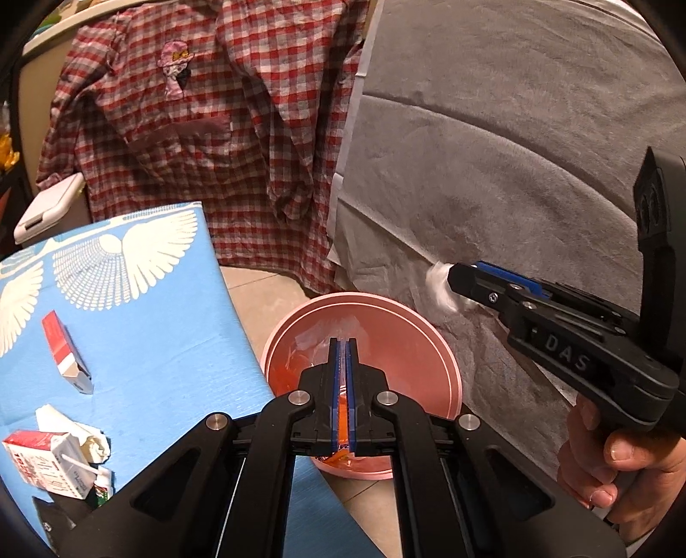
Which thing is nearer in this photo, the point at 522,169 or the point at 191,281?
the point at 522,169

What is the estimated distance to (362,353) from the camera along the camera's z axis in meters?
0.447

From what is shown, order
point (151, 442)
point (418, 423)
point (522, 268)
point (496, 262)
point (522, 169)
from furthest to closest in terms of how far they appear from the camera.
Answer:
point (496, 262), point (522, 268), point (522, 169), point (151, 442), point (418, 423)

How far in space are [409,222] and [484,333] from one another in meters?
0.184

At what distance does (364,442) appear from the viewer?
2.51 inches

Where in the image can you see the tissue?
(440, 282)

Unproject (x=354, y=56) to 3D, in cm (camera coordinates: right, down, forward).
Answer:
(1.9, -39.0, 33.9)

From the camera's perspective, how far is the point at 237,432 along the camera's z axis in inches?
2.63

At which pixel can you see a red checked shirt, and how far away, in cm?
(223, 128), 45.6 cm

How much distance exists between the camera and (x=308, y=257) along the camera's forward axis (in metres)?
0.645

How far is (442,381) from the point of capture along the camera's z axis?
332 mm

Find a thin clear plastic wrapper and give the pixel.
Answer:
(343, 332)

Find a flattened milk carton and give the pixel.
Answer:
[47,463]

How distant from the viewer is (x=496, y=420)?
300 millimetres

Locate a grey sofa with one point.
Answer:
(515, 128)

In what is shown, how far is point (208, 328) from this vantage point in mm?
238

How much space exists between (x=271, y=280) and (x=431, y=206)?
1.788ft

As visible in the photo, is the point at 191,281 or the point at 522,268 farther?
the point at 191,281

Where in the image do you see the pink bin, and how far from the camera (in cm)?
(445,351), 33.9 cm

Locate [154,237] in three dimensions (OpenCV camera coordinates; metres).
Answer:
(-0.282, -0.063, 0.318)

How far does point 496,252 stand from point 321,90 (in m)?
0.376

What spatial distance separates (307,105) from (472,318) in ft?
1.351

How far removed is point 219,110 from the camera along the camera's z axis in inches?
17.16
